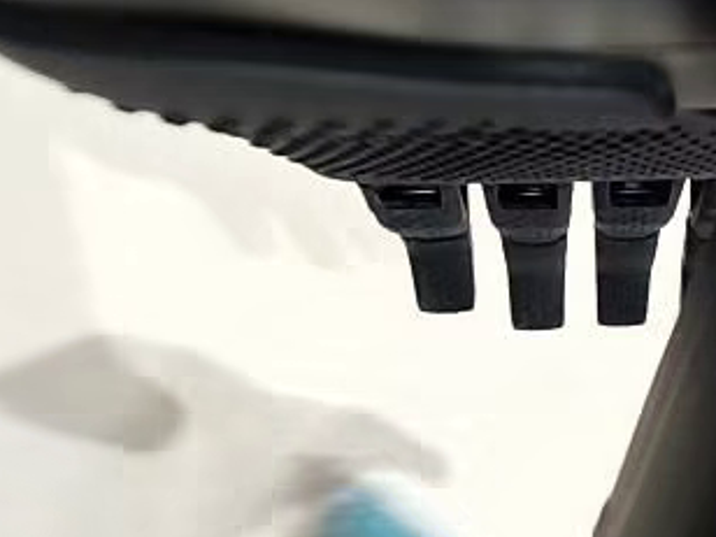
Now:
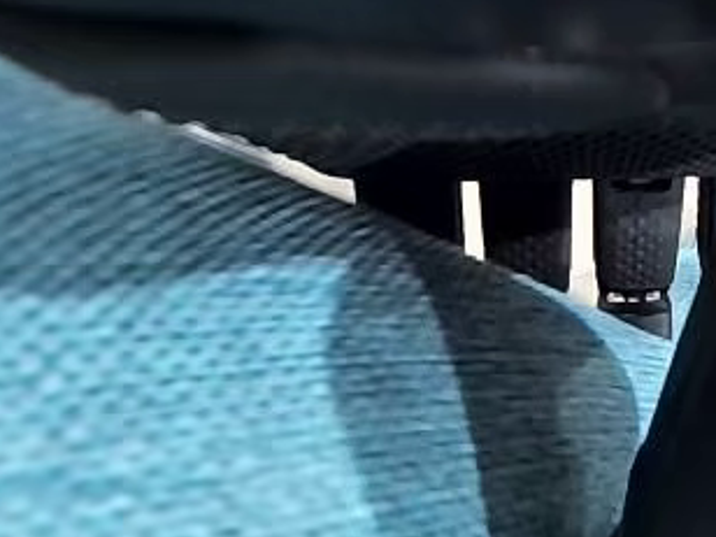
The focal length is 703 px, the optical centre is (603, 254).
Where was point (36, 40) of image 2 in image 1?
on the gripper
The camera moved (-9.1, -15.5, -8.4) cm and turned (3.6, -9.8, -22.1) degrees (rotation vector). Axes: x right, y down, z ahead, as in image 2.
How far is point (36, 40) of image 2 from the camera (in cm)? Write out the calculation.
Same point in image 1: it moves with the camera, so can't triangulate
Depth ≈ 5.9 cm
